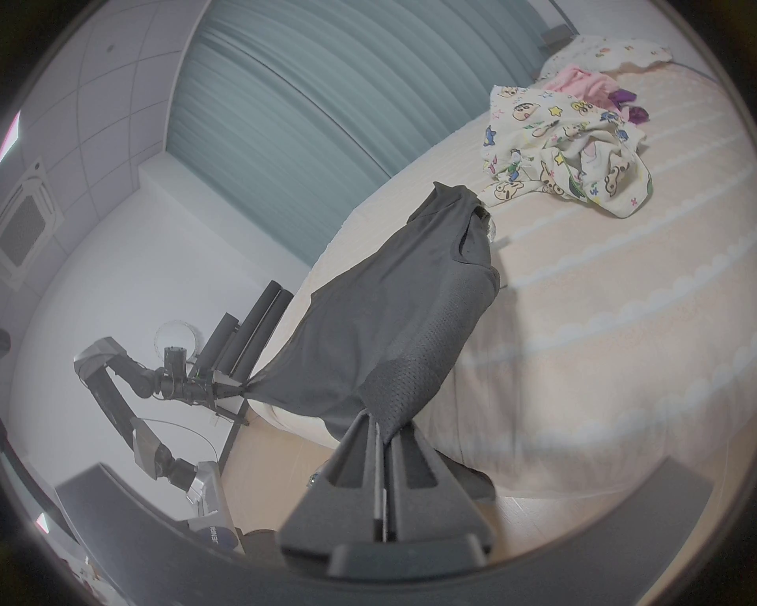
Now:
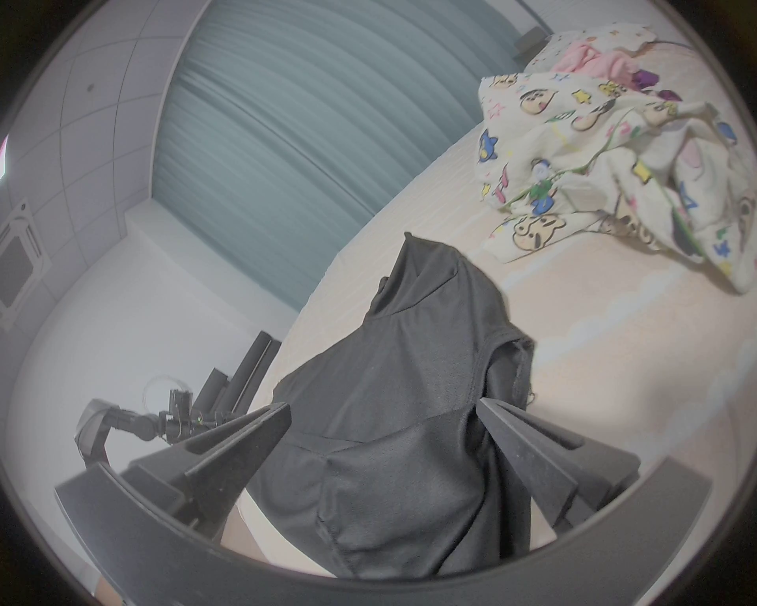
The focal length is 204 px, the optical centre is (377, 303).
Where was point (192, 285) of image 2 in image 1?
[205, 235]
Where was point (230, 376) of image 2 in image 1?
[240, 321]
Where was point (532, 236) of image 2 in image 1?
[505, 192]
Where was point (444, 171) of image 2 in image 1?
[460, 144]
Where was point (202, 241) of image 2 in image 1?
[215, 193]
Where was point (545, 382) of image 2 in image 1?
[500, 253]
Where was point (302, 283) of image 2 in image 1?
[313, 237]
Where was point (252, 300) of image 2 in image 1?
[263, 251]
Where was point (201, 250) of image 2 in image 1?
[215, 202]
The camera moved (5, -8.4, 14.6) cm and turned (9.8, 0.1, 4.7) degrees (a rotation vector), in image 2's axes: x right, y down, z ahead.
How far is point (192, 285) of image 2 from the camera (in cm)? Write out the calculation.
Match in image 1: (205, 235)
Lens distortion: too large to triangulate
Estimated depth ≈ 182.9 cm
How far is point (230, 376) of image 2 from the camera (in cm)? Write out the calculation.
Match in image 1: (240, 321)
Lens distortion: too large to triangulate
Estimated depth ≈ 180.2 cm
